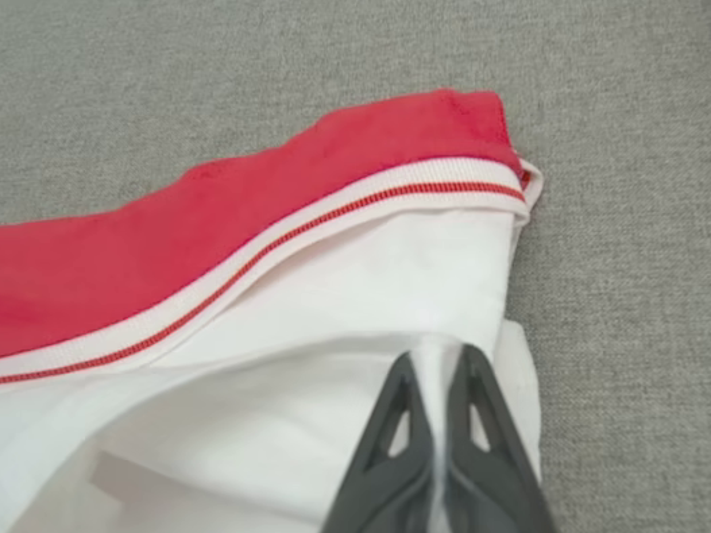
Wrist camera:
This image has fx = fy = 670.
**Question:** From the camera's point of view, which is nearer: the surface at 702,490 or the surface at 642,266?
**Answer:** The surface at 702,490.

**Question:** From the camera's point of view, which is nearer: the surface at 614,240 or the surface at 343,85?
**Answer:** The surface at 614,240.

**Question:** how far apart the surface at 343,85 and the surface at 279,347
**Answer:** ~11.7 cm.

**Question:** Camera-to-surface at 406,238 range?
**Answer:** ~15.0 cm.

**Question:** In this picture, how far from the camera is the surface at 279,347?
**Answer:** ~14.2 cm.

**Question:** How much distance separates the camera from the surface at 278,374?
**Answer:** ~14.0 cm.

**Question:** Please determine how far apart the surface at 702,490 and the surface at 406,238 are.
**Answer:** ~8.5 cm.

